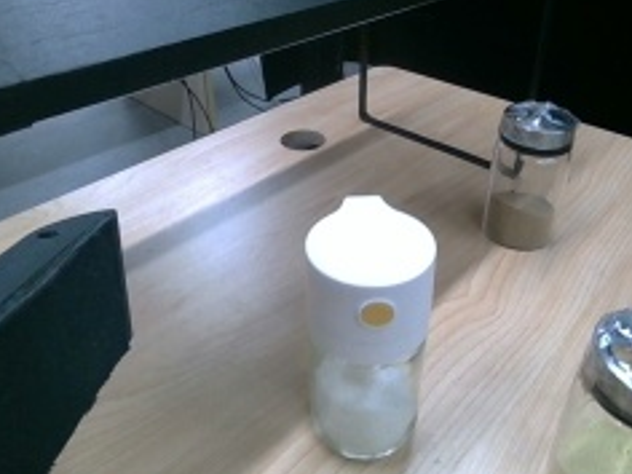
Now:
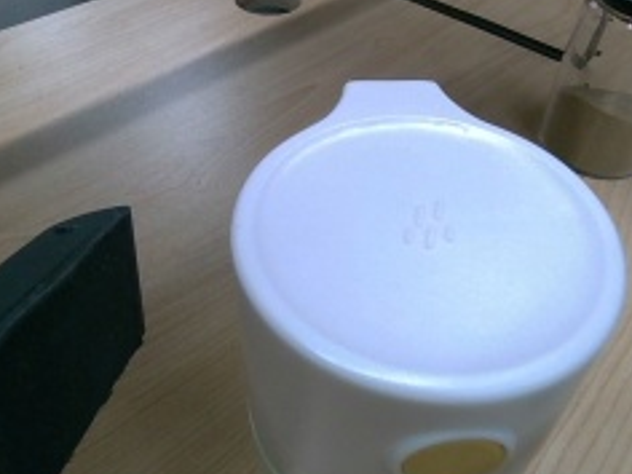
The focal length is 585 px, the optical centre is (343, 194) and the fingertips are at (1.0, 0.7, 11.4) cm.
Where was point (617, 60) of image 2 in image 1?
[535, 174]
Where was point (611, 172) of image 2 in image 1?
[527, 246]
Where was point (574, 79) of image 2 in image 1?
[507, 186]
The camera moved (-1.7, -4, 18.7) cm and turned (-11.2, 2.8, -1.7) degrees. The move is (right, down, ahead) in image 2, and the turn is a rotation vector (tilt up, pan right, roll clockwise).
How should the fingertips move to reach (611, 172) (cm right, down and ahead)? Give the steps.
In image 1: (527, 246)
Lens distortion: small
Corrected for the turn = (527, 246) rotated by (11.2, -2.8, 1.7) degrees = (496, 136)
Disparity in x = 496 - 611 = -115 px
Pixels from centre = 496 - 343 = 153 px
Depth = (focal length × move right - pixels from centre × move ahead) / disparity = (585 × (-1.7) - 153 × 18.7) / (-115) = (-994.5 - 2861.1) / (-115) = -3855.6 / (-115) = 33.5 cm
Right of the camera ≈ 15.5 cm
Down from the camera ≈ -1.3 cm
From the fingertips = (right, down, depth) - fingertips = (15.5, -1.3, 33.5) - (1.0, 0.7, 11.4) = (14.5, -2.0, 22.1) cm
Between the fingers? no
